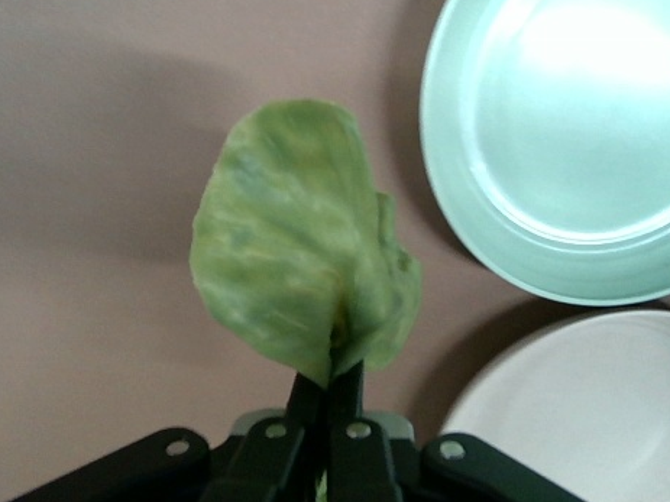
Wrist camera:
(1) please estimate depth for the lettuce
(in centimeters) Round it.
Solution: 13 centimeters
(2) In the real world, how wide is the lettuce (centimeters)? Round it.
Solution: 5 centimeters
